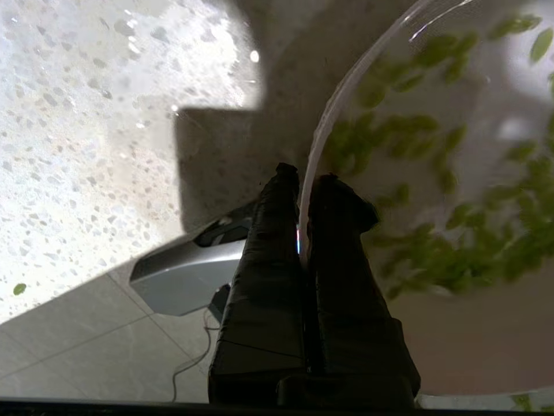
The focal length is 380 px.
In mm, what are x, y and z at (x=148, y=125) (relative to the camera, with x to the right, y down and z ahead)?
(-45, -29, 131)

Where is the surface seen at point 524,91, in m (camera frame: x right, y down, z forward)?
(0.084, -0.040, 0.131)

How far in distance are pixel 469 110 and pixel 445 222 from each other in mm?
45

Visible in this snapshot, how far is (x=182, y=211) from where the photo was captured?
14.9 centimetres

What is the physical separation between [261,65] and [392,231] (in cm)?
8.3

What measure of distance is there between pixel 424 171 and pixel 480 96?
31mm

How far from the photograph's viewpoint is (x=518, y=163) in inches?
5.68

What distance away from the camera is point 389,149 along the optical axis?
0.453 feet

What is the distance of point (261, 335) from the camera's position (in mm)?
78

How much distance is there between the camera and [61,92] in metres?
0.124

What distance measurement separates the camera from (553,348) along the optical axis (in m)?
0.153

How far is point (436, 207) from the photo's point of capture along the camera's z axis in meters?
0.153

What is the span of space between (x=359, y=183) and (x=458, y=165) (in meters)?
0.039

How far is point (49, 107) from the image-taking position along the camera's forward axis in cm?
12.6

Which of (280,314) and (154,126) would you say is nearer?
(280,314)

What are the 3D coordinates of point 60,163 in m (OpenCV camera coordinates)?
(-0.081, -0.017, 0.136)

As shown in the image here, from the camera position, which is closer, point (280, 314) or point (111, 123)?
point (280, 314)

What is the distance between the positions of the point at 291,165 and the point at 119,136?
0.063m

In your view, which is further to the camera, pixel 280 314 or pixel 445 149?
pixel 445 149

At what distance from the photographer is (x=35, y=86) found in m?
0.123

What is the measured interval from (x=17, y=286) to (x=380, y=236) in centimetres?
16.5
